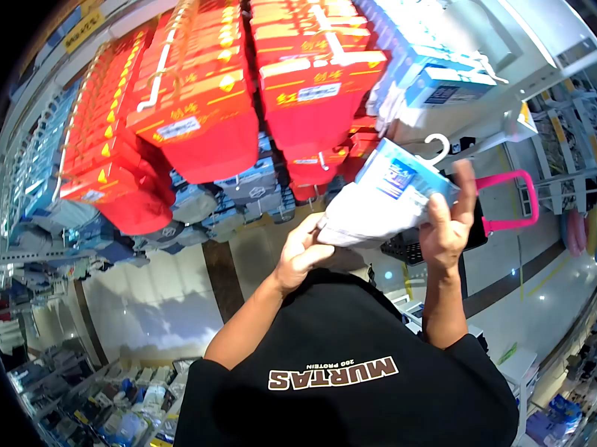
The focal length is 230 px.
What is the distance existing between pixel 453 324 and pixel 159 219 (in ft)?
1.625

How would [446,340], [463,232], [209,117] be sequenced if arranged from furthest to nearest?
[446,340], [463,232], [209,117]

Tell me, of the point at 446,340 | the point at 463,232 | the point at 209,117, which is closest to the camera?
the point at 209,117

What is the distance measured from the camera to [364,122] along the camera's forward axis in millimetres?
444

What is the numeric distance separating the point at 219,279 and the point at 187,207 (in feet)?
4.021

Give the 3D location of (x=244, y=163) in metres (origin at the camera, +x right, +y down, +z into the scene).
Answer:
(-0.079, -0.087, 0.314)

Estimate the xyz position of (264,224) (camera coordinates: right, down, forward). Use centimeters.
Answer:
(-22.6, 0.9, 152.0)

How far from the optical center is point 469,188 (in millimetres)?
208

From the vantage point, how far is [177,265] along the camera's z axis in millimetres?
1646

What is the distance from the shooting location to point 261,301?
345 millimetres

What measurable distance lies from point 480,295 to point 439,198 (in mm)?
2274

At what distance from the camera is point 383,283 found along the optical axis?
5.048 feet

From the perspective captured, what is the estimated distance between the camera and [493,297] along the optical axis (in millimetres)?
1622

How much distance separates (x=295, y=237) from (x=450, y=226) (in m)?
0.220

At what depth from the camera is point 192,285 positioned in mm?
1630

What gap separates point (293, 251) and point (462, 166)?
0.255m

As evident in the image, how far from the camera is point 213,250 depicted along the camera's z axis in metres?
1.607

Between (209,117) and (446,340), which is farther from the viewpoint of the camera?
(446,340)

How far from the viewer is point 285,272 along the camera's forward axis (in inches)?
12.73

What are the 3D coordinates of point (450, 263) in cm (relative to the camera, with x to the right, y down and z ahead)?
(20.1, 5.1, 25.1)

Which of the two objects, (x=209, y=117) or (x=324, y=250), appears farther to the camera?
(x=324, y=250)

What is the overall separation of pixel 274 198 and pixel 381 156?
62.4cm
